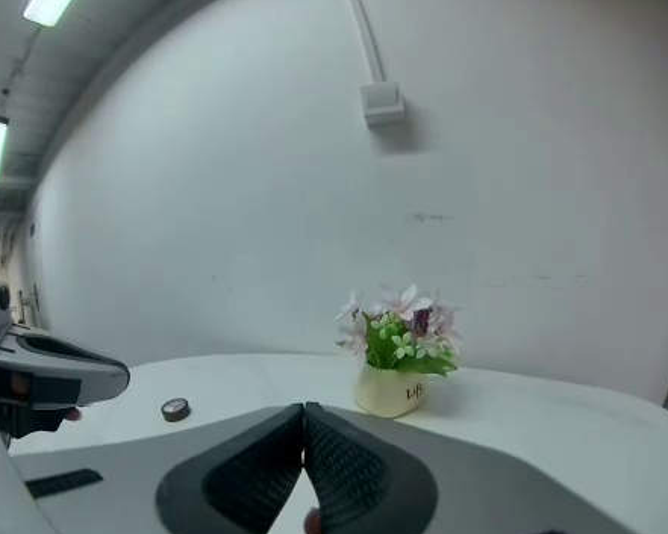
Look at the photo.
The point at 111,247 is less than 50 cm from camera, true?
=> no
